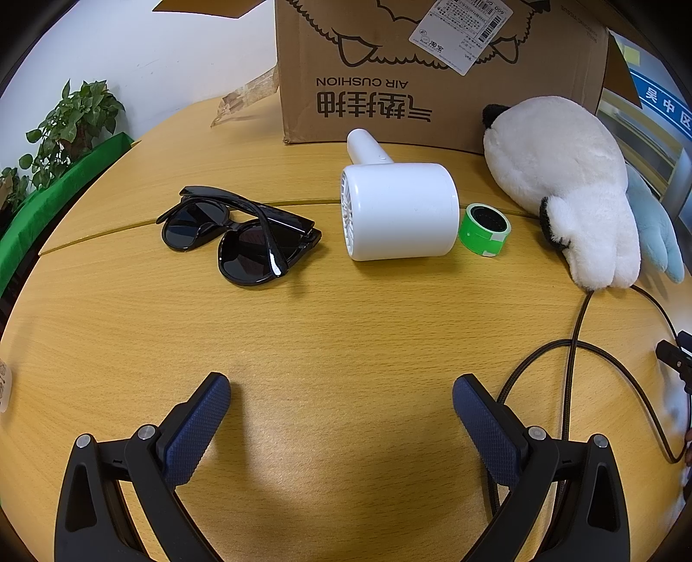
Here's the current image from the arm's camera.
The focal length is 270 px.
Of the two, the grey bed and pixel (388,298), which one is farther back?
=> I don't see any grey bed in this image.
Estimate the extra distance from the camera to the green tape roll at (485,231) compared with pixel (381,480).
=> That's about 0.062 metres.
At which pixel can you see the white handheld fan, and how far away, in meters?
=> (398,208), 0.122 metres
